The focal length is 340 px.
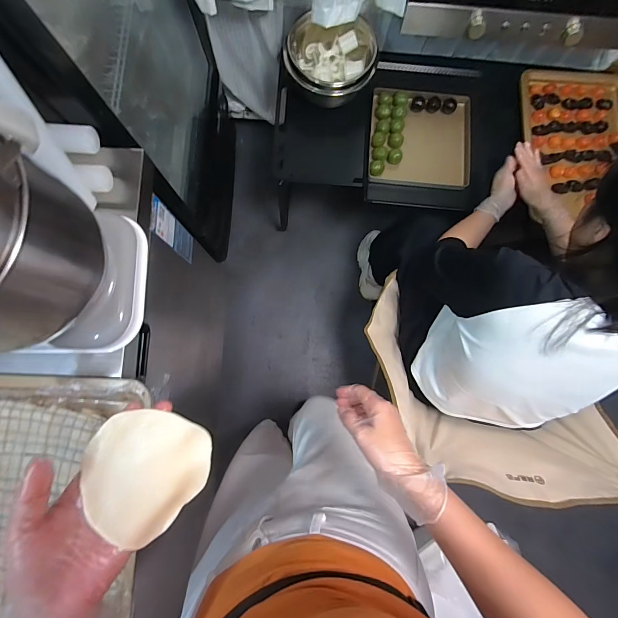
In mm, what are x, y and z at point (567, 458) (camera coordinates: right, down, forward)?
(601, 348, 794)

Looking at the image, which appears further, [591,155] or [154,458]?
[591,155]

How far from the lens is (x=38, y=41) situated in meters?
0.42

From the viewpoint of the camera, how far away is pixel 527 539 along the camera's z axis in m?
1.24

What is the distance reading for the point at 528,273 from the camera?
1.869ft

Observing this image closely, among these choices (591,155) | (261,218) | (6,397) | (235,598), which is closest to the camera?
(235,598)

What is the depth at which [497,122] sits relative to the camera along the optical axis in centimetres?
111.1

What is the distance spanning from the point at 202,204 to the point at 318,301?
58.2cm

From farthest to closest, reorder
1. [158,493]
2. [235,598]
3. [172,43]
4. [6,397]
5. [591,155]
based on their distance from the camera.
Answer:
[591,155] > [172,43] > [6,397] > [235,598] > [158,493]

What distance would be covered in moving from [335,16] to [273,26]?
281 mm

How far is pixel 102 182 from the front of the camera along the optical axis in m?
0.53

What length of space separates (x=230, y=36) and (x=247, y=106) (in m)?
0.28

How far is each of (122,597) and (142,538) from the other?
0.27 m

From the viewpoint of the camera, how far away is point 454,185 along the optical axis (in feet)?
3.36

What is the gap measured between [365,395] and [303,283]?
3.248 feet

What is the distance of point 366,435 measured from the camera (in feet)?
1.27

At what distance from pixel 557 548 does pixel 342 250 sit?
1.36 metres

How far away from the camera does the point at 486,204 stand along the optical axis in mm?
862

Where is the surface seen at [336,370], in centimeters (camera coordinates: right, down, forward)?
(11.0, 24.3, 134.6)

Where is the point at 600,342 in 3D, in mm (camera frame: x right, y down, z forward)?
(475, 54, 557)

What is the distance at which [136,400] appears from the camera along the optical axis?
48.0 cm

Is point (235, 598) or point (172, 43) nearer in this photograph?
point (235, 598)

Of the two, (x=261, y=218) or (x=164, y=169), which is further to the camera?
(x=261, y=218)
